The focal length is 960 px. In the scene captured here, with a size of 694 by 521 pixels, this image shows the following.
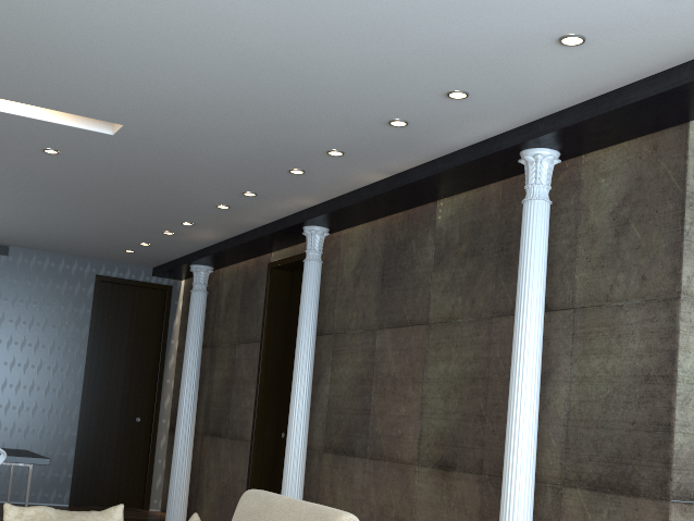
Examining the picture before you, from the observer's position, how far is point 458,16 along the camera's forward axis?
14.0ft

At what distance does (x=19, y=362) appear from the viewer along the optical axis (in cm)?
1108

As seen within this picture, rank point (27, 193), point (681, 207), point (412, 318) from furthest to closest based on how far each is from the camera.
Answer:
point (27, 193)
point (412, 318)
point (681, 207)

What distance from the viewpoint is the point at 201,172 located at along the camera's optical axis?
717 cm

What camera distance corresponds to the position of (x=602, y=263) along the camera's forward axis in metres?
5.47

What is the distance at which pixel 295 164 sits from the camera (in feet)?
22.2

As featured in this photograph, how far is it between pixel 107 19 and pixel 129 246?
625cm

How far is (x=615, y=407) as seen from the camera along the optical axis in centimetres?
519

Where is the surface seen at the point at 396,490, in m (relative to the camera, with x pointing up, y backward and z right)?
(-1.66, -6.95, 0.36)

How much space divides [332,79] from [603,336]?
79.5 inches

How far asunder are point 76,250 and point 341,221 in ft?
14.6

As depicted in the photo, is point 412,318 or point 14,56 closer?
point 14,56

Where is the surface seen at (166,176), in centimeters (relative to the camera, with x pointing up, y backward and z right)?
(64, -738, -138)

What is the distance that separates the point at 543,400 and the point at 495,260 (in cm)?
106

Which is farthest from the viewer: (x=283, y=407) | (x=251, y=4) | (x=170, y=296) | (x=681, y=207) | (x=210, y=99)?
(x=170, y=296)

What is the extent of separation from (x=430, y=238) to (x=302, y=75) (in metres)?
2.34

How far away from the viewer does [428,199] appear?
7.03 meters

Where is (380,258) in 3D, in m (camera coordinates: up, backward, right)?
(0.01, -7.72, 0.26)

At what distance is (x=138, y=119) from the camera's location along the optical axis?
6001mm

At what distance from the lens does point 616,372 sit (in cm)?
523

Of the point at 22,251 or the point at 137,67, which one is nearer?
the point at 137,67

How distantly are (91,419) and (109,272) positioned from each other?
1.81 m
